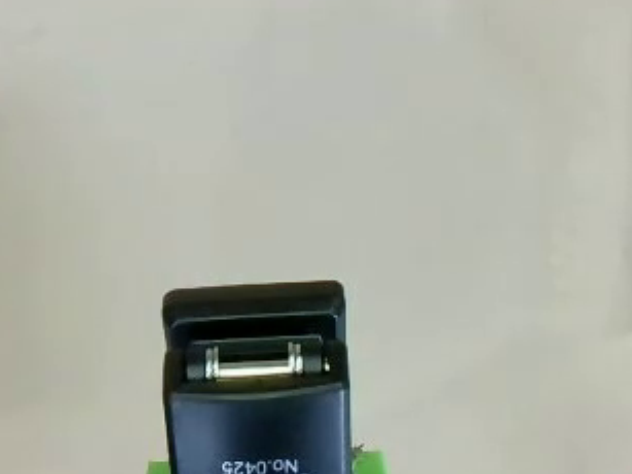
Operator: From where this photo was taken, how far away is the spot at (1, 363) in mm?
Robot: About 279 mm.
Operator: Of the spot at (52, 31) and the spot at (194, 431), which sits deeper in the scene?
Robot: The spot at (52, 31).
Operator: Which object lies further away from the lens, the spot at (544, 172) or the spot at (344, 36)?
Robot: The spot at (544, 172).
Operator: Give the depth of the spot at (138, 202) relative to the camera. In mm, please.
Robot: About 288 mm.
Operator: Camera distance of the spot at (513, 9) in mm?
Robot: About 349 mm.
